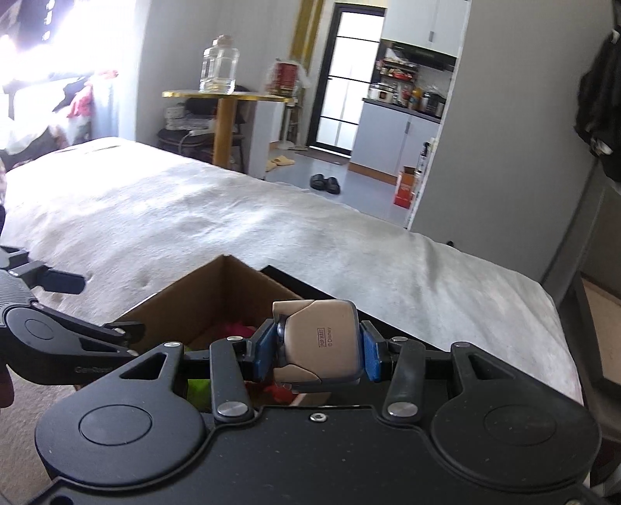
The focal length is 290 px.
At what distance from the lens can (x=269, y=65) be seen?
1.54 m

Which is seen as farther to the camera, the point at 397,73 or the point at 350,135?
the point at 350,135

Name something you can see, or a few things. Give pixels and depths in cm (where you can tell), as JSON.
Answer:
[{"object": "open cardboard box", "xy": [202, 299], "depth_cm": 26.7}, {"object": "red tin", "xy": [285, 78], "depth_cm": 94.4}, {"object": "clear glass jar", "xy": [218, 70]}, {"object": "gold round side table", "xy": [228, 98]}]

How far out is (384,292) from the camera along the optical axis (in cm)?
45.5

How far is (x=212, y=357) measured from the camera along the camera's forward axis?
0.08 m

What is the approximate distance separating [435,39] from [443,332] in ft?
8.73

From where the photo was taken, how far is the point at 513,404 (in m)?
0.05

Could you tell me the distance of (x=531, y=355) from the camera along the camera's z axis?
353 mm

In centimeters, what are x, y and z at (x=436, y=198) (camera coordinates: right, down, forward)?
(61.7, -29.4, 141.9)

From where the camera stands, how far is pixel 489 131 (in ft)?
3.77

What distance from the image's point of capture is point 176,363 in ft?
0.24

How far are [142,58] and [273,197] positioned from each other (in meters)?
1.29

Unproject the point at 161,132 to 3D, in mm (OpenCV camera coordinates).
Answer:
(-908, -701, 1380)

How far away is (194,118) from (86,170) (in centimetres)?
90.6

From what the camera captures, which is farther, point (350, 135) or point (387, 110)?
point (350, 135)

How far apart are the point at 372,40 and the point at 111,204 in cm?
305.5

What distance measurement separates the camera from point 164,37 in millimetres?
1092

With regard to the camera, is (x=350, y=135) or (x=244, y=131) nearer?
(x=244, y=131)
